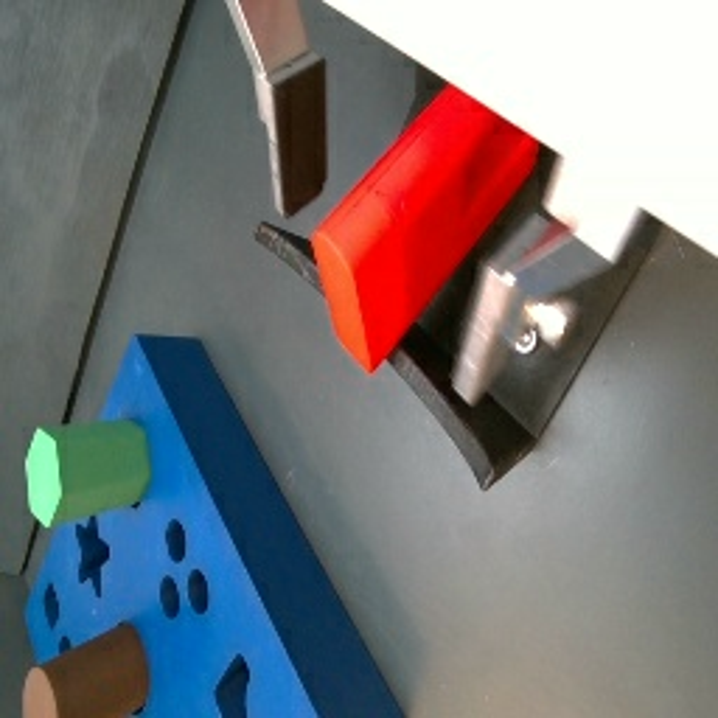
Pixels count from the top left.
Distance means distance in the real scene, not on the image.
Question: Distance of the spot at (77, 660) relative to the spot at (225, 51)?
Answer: 0.303 m.

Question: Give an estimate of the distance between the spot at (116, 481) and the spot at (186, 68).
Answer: 0.232 m.

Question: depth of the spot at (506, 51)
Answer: 0.071 m.

